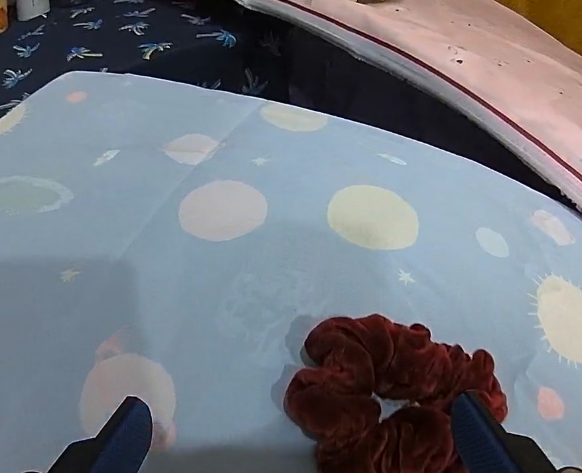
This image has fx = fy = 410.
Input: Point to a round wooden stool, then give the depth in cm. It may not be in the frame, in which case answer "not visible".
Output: not visible
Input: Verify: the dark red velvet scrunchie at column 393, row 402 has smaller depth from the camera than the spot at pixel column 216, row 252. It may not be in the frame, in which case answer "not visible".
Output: yep
